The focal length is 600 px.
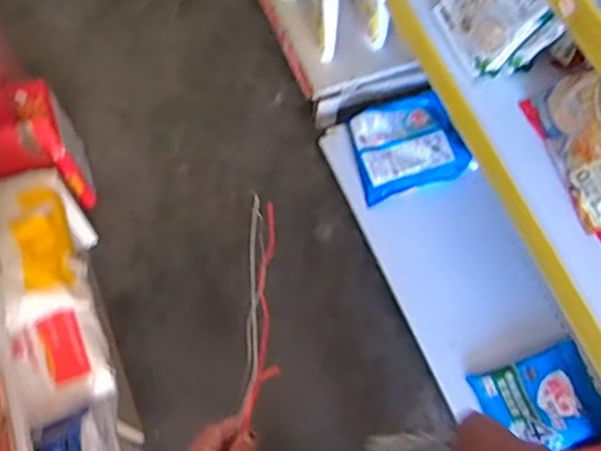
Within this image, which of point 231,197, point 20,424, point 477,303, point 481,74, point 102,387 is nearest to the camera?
point 20,424

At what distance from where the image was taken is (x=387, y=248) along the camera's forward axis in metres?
1.422

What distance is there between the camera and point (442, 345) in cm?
134.8

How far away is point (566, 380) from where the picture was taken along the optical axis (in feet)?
4.212

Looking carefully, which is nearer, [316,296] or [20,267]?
[20,267]

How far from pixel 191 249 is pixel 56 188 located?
1.275 feet

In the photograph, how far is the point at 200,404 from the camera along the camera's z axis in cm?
139.9

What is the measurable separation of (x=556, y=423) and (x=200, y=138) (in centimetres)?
107.5

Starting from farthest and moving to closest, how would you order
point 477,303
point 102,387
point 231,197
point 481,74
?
point 231,197 → point 477,303 → point 481,74 → point 102,387

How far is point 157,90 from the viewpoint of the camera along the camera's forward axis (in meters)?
1.642

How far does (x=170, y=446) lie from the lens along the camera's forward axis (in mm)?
1320

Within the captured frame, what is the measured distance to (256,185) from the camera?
1.607 m

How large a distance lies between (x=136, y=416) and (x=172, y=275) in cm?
33.6

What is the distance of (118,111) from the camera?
164.3 cm

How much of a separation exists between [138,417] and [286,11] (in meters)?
1.082

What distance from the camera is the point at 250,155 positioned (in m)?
1.617

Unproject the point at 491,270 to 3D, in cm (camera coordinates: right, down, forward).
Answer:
(44.8, 10.7, 141.3)

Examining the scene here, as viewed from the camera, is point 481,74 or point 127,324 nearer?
point 481,74

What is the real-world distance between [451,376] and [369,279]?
31.3 cm

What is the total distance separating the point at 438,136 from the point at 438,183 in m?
0.123

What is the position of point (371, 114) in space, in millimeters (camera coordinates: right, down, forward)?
(183, -287, 1543)

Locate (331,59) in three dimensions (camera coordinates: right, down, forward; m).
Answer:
(0.081, -0.433, 1.560)

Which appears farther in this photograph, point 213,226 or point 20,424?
point 213,226
